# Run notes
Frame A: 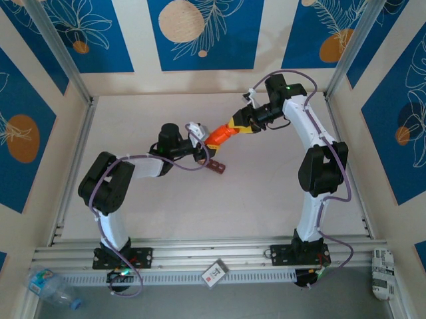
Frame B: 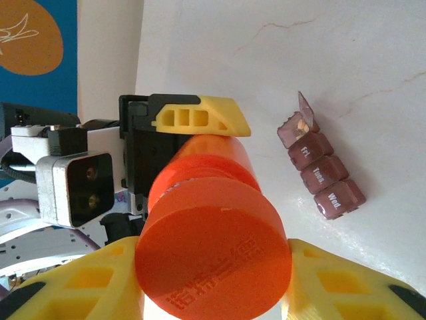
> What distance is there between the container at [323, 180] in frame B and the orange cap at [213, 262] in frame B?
21.7 centimeters
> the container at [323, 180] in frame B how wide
2.8 centimeters
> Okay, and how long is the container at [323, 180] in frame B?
4.2 centimeters
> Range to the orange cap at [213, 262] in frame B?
7.9 centimeters
